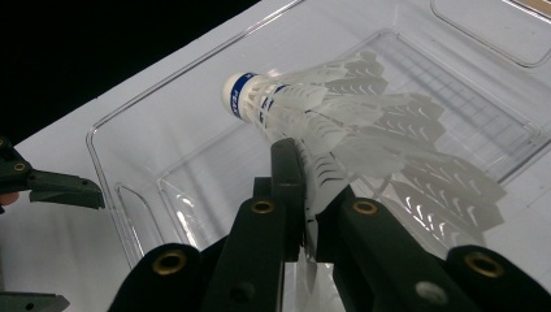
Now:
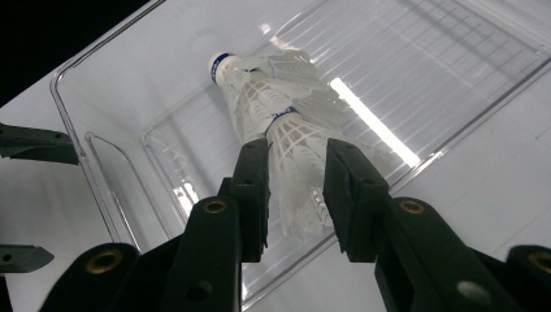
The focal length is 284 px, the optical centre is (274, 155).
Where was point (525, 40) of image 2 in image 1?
[513, 115]
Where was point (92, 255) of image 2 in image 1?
on the gripper
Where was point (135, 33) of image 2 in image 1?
[157, 80]
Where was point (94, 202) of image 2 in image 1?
[105, 243]
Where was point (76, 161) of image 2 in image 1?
[97, 207]
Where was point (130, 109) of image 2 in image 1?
[147, 153]
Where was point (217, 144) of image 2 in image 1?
[231, 194]
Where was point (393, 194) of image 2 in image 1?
hidden
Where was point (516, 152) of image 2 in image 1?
[511, 218]
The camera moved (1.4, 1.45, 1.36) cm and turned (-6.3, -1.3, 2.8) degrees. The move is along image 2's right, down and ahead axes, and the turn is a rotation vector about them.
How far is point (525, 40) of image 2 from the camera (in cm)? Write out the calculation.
Same point in image 1: (513, 115)
Lens distortion: small
Without the rotation = (513, 115) rotated by (6.3, 1.3, -2.8) degrees = (527, 69)
Disparity in y = 69 − 40 = 29 px
Pixels from centre = 69 − 155 = -86 px
Depth = (focal length × move down − pixels from centre × move ahead) ÷ disparity = (284 × 1.45 − (-86) × 1.36) ÷ 29 = (411.8 − (-116.96)) ÷ 29 = 528.76 ÷ 29 = 18.2 cm
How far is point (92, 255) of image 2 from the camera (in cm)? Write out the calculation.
Same point in image 1: it moves with the camera, so can't triangulate
Depth by eye ≈ 5.8 cm
